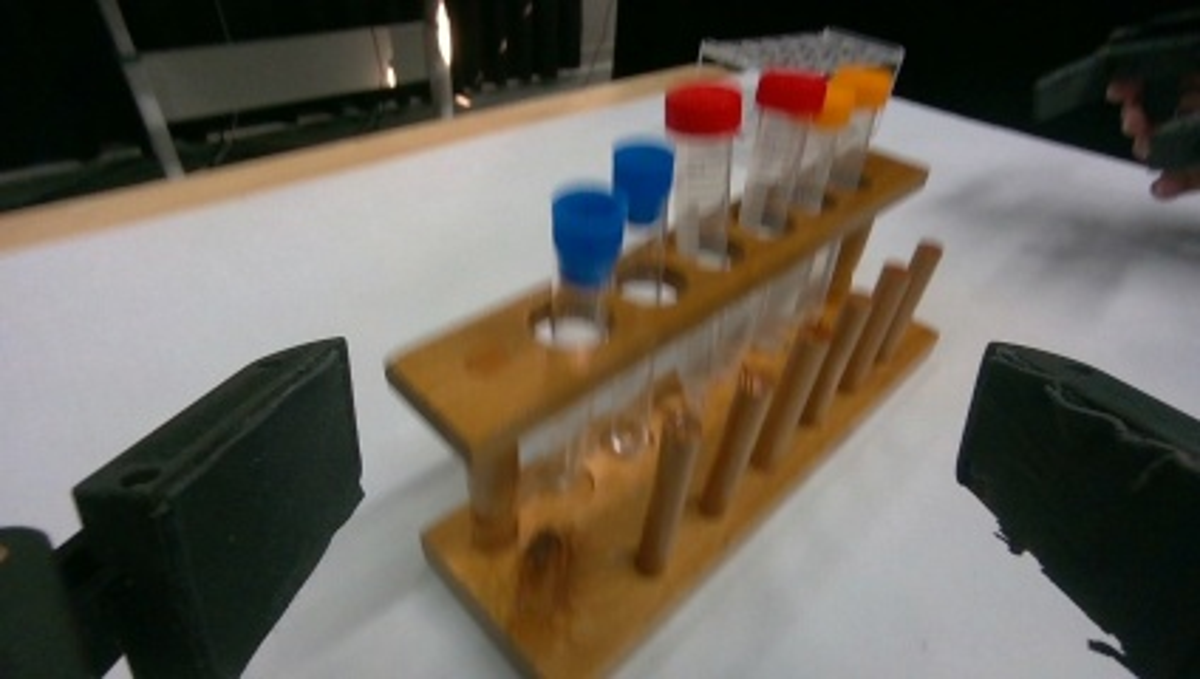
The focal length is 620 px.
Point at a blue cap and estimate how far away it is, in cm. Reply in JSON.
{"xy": [590, 210], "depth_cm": 14.8}
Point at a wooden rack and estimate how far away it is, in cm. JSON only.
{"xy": [530, 553], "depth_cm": 18.2}
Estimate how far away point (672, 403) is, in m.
0.23
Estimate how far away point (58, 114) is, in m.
1.62
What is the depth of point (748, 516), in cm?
20.3
